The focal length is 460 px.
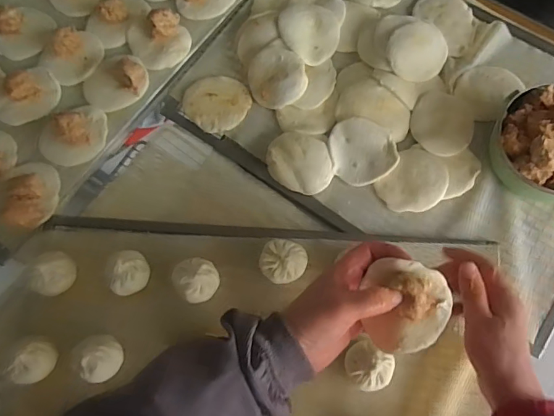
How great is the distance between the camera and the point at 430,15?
0.675m

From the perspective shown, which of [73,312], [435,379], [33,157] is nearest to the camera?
[435,379]

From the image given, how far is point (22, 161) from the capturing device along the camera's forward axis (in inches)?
26.05

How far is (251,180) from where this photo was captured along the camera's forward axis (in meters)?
0.646

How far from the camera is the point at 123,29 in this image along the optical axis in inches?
27.62

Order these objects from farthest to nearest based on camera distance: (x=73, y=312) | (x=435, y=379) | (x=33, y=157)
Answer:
(x=33, y=157) → (x=73, y=312) → (x=435, y=379)

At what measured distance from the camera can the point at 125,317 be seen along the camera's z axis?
0.572m

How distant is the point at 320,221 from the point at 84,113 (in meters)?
0.357

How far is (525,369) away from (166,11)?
0.629 metres

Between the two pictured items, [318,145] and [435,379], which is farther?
[318,145]

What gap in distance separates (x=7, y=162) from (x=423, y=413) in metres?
0.631

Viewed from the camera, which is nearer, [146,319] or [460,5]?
[146,319]

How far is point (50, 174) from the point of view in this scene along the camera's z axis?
62.8 centimetres

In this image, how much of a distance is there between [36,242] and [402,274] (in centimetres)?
49.0

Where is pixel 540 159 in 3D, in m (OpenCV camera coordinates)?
(0.309, -0.057, 0.526)

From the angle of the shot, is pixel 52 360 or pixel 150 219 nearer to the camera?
pixel 52 360

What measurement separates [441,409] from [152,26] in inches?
24.65

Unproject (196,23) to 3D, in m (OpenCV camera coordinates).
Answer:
(-0.118, -0.273, 0.689)

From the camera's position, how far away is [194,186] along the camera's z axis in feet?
2.121

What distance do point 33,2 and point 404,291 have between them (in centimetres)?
71.0

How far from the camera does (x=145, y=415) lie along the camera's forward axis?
317 mm

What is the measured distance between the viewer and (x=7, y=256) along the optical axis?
63.3 centimetres

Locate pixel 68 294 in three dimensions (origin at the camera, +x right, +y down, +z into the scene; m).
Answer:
(-0.262, 0.109, 0.594)
